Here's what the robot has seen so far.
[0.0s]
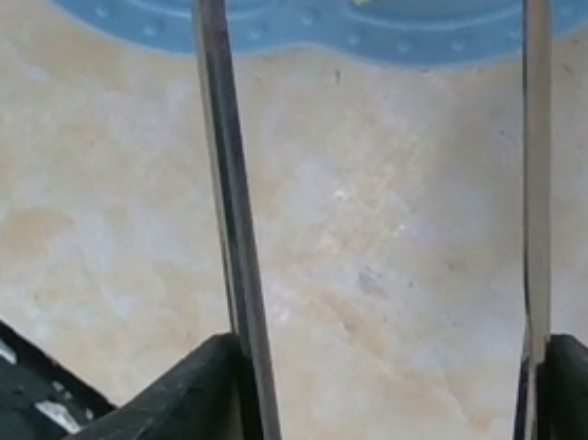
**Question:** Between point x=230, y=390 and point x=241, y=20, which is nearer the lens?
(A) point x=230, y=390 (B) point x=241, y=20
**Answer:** A

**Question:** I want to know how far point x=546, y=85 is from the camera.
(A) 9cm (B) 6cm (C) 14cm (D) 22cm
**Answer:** D

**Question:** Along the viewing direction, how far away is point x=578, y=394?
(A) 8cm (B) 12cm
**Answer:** B

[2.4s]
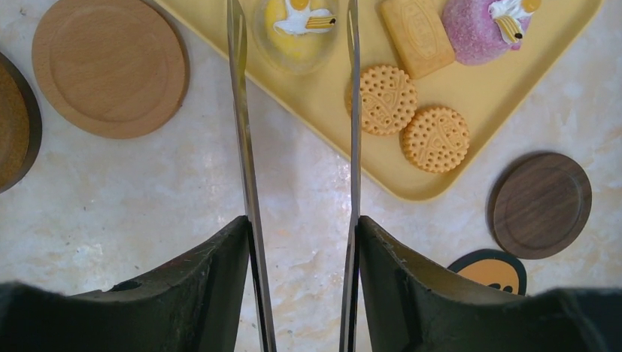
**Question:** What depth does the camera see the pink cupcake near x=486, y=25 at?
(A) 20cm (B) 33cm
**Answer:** A

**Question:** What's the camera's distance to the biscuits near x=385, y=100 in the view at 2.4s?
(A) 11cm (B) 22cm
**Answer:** B

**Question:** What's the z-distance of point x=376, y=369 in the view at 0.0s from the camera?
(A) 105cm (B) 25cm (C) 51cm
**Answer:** B

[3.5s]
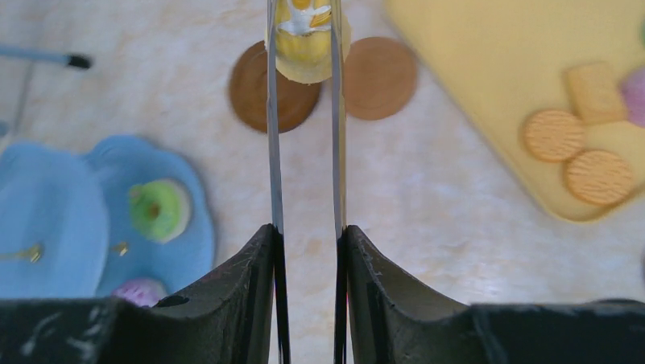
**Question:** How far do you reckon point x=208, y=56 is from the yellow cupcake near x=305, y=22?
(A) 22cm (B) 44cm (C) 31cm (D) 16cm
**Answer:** C

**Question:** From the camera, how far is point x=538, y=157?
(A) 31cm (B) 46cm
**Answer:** A

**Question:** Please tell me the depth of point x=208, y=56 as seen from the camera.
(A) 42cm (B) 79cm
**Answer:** A

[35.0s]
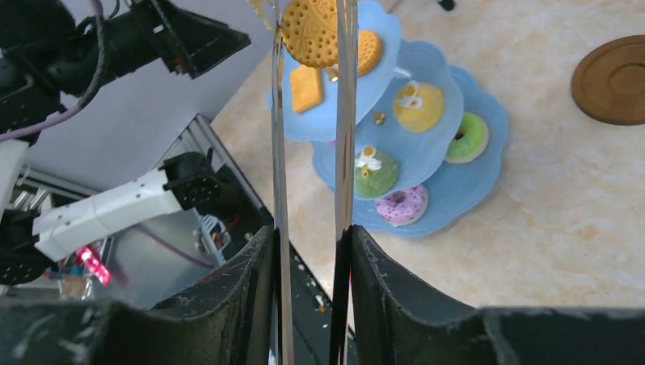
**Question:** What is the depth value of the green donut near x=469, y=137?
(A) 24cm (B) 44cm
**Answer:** B

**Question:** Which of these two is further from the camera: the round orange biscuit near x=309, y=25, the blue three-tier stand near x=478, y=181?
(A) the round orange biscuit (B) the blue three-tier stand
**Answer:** B

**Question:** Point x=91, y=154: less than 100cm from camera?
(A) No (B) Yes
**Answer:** B

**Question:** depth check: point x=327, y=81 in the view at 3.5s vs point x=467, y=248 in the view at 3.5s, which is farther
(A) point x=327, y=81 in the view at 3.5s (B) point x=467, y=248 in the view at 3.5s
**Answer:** A

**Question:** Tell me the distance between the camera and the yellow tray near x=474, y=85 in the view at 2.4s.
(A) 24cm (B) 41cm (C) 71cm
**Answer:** A

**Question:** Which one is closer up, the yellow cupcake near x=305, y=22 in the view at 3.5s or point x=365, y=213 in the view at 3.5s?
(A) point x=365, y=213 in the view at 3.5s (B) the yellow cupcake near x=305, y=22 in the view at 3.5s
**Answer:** B

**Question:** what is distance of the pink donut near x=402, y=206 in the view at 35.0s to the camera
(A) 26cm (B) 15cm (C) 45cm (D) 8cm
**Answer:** C

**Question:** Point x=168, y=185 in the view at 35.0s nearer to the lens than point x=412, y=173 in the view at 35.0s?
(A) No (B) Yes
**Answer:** A

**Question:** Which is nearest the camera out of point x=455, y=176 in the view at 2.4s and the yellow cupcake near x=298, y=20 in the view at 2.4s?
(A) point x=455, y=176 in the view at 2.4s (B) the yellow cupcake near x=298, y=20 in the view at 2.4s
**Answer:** B

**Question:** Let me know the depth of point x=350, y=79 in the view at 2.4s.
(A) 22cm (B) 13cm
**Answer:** A

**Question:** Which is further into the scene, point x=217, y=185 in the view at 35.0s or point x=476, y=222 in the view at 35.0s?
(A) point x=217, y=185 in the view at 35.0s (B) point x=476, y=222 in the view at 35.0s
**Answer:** A

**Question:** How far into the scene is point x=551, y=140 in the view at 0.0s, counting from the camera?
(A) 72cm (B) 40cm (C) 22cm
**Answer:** C

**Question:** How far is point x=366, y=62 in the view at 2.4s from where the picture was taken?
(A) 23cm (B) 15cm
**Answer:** A

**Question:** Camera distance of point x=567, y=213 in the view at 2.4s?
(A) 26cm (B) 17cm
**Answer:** A

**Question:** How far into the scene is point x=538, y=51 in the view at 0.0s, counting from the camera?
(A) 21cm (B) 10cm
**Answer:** A

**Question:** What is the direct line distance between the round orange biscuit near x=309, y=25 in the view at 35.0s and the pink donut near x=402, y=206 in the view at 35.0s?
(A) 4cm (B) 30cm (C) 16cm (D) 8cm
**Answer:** B

